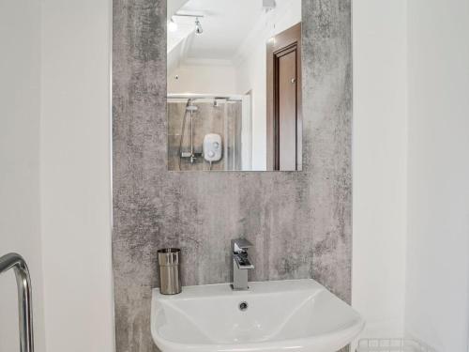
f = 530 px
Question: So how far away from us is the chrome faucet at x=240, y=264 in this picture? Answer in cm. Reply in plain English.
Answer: The range from the camera to the chrome faucet at x=240, y=264 is 137.9 cm.

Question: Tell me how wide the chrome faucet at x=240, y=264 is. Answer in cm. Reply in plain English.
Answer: The chrome faucet at x=240, y=264 is approximately 5.6 cm in width.

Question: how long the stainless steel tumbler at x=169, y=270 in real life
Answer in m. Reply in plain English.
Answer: End to end, the stainless steel tumbler at x=169, y=270 spans about 0.121 m.

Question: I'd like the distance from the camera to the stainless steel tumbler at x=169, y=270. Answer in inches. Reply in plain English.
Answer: The distance between the lens and the stainless steel tumbler at x=169, y=270 is 54.3 in.

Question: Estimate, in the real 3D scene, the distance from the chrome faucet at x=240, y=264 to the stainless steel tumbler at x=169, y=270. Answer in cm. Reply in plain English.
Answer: The distance of the chrome faucet at x=240, y=264 from the stainless steel tumbler at x=169, y=270 is about 18.8 cm.

